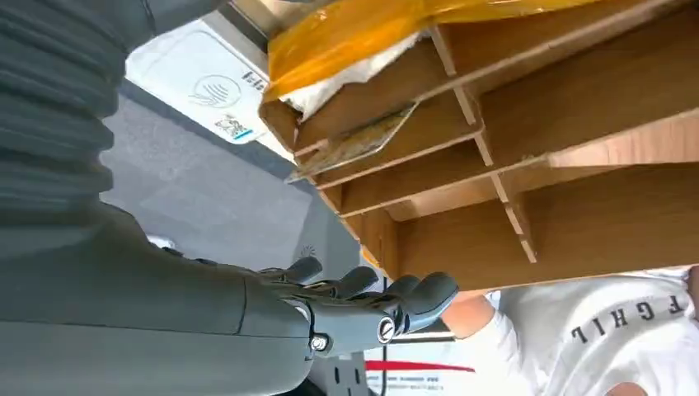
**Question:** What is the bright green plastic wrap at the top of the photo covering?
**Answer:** The plastic wrap at the top is orange-yellow, not green, and it covers something white.

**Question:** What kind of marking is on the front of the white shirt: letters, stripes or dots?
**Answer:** Letters

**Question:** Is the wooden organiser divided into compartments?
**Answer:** Yes, it is.

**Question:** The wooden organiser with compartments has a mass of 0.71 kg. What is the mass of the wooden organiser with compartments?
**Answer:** The wooden organiser has a mass of 0.71 kg.

**Question:** Which sits closer to the camera, the point near column 207, row 91 or the box near column 576, row 106, in this frame? Use a full sentence.
**Answer:** Between the point near column 207, row 91 and the box near column 576, row 106, the one more in the foreground is the box.

